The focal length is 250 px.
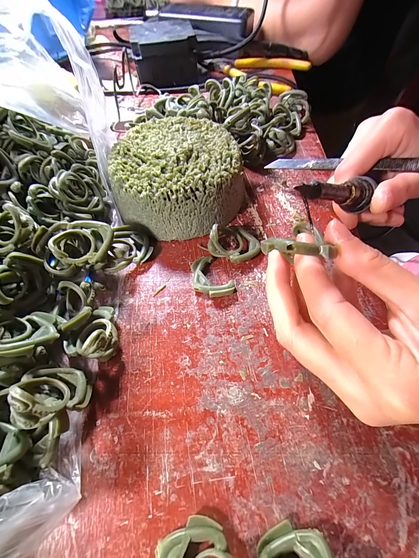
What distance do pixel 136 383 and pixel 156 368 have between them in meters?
0.013

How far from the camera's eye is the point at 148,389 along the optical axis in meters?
0.142

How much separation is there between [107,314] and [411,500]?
0.180 metres

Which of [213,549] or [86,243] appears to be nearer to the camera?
[213,549]

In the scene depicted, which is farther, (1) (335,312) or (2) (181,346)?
(2) (181,346)

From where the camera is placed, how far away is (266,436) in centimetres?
12.8

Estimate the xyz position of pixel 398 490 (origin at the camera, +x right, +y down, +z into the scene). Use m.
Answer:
(0.088, 0.098, 0.115)

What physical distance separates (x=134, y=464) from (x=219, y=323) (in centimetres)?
8.6

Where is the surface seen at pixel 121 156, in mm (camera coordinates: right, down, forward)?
(-67, -93, 187)

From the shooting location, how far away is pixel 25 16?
0.173 meters

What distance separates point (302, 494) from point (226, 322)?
9.2 centimetres

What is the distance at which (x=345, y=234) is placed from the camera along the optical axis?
0.370 ft

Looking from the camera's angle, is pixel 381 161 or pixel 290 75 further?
pixel 290 75

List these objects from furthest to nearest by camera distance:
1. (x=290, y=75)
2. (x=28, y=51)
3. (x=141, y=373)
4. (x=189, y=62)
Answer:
(x=290, y=75) → (x=189, y=62) → (x=28, y=51) → (x=141, y=373)

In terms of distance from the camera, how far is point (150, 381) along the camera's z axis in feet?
0.474

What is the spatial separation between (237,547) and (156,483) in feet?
0.143

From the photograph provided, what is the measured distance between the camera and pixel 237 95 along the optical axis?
0.866 ft

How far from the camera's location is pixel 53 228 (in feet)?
0.536

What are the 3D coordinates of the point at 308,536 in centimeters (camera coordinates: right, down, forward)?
(4.2, 10.9, 10.4)

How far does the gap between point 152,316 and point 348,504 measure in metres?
0.139

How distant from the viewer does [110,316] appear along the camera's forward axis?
15.4 centimetres

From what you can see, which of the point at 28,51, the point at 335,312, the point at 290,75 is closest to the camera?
the point at 335,312

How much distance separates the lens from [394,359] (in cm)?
9.1
